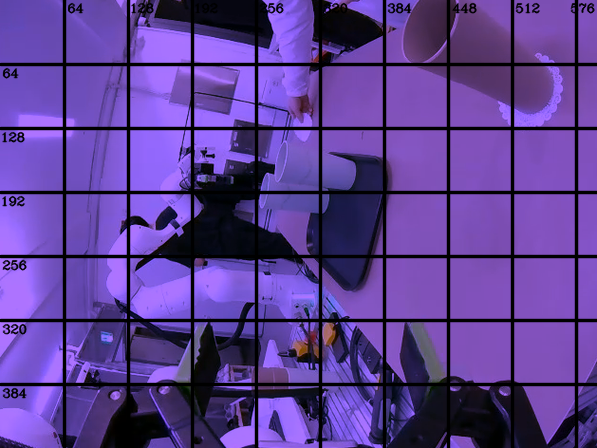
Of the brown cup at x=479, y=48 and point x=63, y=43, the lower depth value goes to the brown cup at x=479, y=48.
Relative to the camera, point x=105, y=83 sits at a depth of 346 centimetres.
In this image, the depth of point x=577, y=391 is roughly 21 centimetres.
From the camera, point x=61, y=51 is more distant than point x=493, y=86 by 188 centimetres.
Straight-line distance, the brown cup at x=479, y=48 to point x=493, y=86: 5 centimetres.
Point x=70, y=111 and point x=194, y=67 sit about 178 centimetres from each other.
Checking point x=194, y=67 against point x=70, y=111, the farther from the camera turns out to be point x=194, y=67.
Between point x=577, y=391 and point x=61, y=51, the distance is 339 centimetres.
